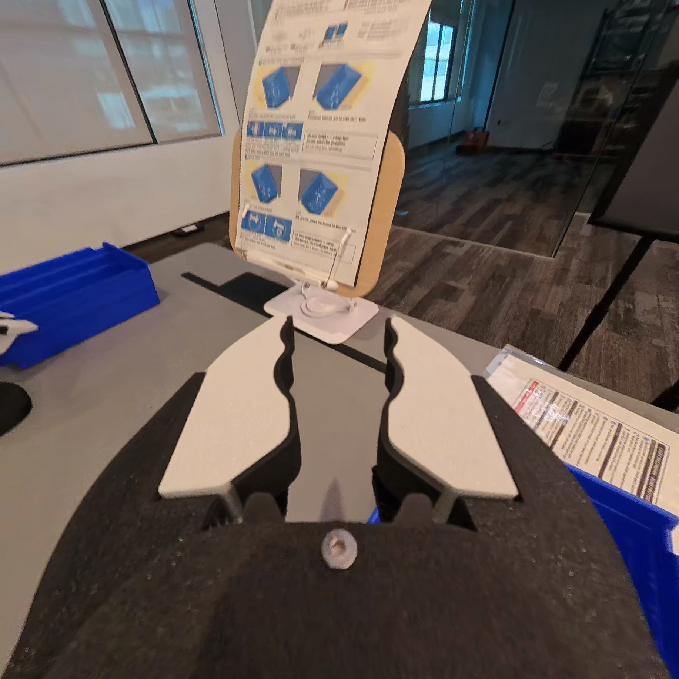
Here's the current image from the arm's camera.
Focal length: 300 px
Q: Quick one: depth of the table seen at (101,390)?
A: 51.2 cm.
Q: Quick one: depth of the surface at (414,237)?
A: 281.2 cm.
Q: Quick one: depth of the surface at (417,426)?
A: 7.5 cm.
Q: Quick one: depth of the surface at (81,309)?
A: 58.1 cm.
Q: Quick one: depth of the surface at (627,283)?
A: 204.5 cm.
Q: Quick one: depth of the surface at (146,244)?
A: 285.9 cm.
